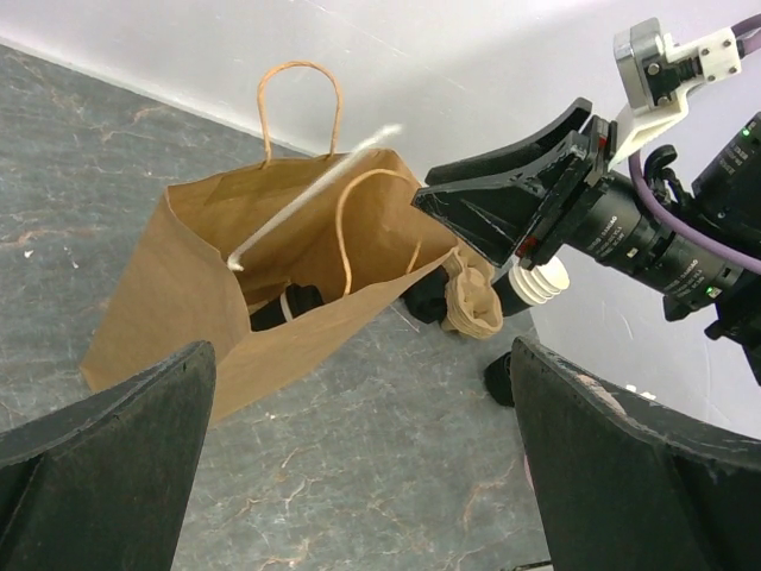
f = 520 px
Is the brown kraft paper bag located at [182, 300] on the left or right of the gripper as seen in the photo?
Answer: left
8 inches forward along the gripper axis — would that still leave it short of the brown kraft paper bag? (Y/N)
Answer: N
